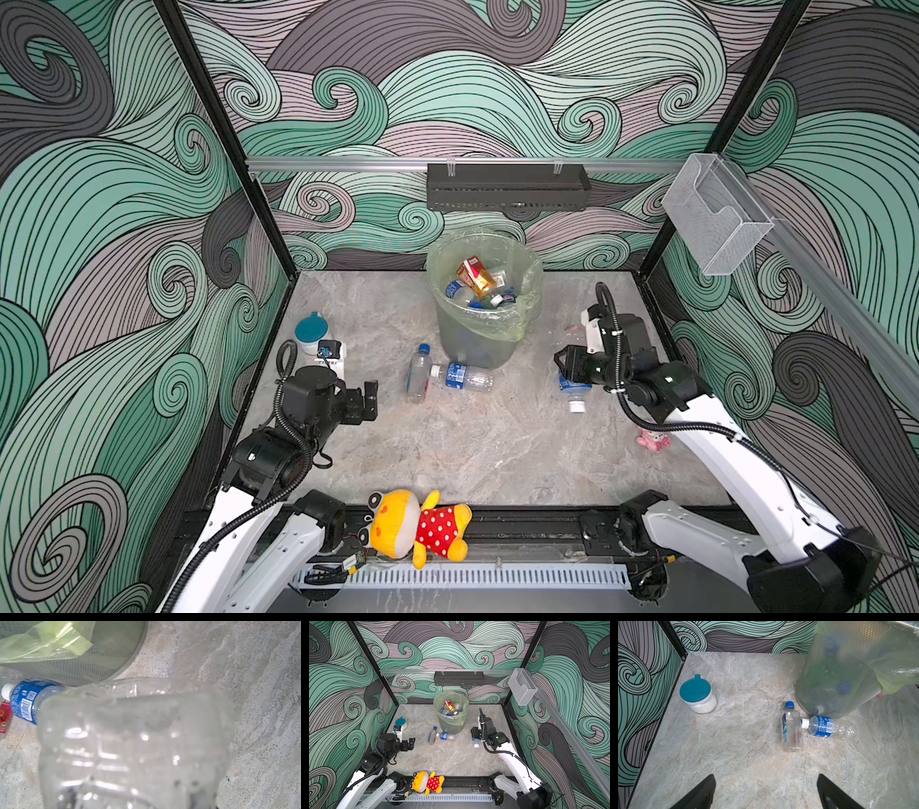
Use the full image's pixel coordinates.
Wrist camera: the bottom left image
Where along the depth axis is the spot at column 283, row 702, counting from the camera? (in metres) A rough figure will do. Use a full sentence.
Answer: Measured from the camera, the spot at column 283, row 702 is 0.28m away.
0.15m: is the spot at column 268, row 711 farther than that from the camera? (yes/no)
Answer: Yes.
I'm checking: the spot at column 7, row 796 further than 0.2m from the camera? (yes/no)
Answer: Yes.
I wonder if the spot at column 162, row 621 is further away from the camera than the spot at column 108, row 654. (yes/no)
Answer: Yes.
is the camera less than 0.5m away from the spot at column 294, row 791
(yes/no)
Answer: Yes.
